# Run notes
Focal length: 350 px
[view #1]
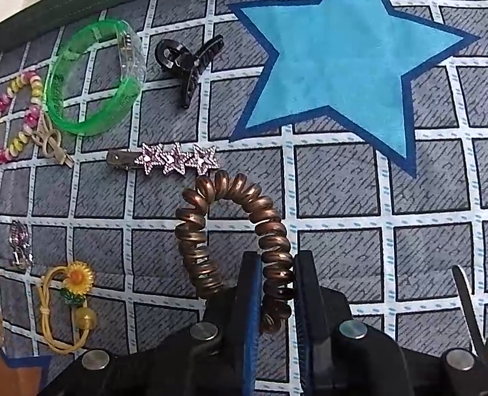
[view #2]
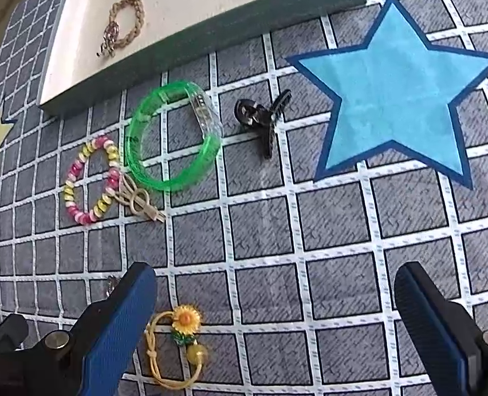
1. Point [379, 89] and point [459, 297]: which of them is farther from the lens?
Point [379, 89]
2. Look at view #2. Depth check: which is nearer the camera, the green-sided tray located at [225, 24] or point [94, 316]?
Point [94, 316]
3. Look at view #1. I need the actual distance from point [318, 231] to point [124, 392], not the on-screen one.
0.113 m
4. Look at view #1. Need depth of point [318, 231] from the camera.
0.156 m
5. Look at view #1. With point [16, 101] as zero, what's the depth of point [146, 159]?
-0.055 m
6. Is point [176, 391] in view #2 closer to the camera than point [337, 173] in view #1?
Nope
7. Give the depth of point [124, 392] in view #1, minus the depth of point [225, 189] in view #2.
-0.159 m
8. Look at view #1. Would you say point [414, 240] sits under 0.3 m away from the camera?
Yep
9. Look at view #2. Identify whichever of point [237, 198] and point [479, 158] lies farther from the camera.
Point [237, 198]
